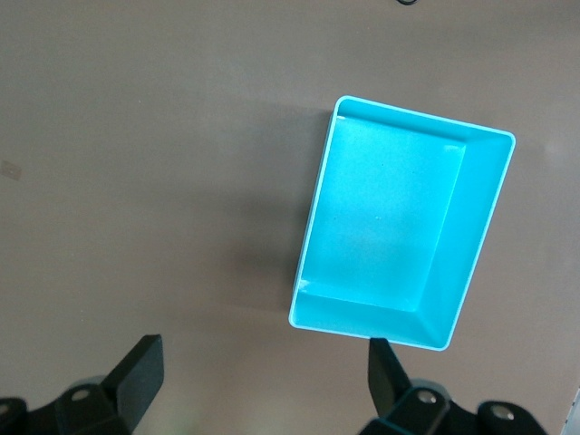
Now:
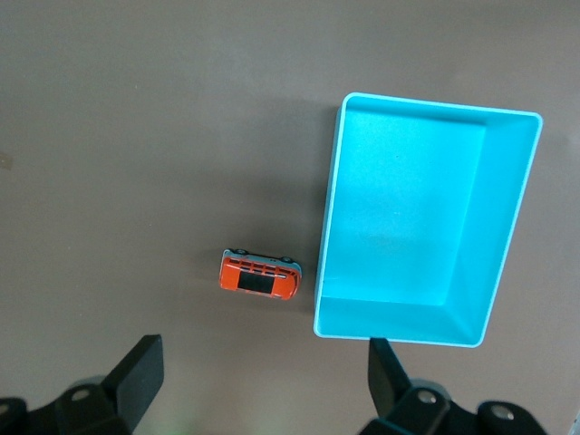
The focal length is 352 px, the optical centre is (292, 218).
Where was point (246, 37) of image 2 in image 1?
[242, 56]
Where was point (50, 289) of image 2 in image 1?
[52, 296]
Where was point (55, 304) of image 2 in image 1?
[57, 310]
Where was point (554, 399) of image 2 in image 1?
[544, 399]
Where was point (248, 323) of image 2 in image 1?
[245, 327]
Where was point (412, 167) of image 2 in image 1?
[399, 174]
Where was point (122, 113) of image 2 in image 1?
[125, 126]
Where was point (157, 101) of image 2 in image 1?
[158, 115]
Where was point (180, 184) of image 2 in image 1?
[180, 192]
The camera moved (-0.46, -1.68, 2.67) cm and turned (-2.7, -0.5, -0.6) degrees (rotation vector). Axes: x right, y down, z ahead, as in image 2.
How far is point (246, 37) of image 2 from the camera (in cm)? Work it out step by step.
In image 1: (242, 56)
Lens distortion: small
Corrected for the turn = (242, 56) rotated by (2.7, 0.5, 0.6) degrees = (246, 35)
Parallax in y = 35 - 37 = -2 px, too small to triangulate
Depth by eye: about 47.2 cm
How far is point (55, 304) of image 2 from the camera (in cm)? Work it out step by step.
In image 1: (57, 310)
Lens distortion: small
Corrected for the turn = (57, 310) rotated by (2.7, 0.5, 0.6) degrees = (63, 290)
Parallax in y = 290 - 304 = -14 px
Pixels from centre = 290 - 218 = 72 px
Depth = (focal length * move down - pixels from centre * move ahead) / parallax = (352 * (-1.68) - 72 * 2.67) / (-14) = (-591.36 - 192.24) / (-14) = -783.6 / (-14) = 56.0 cm
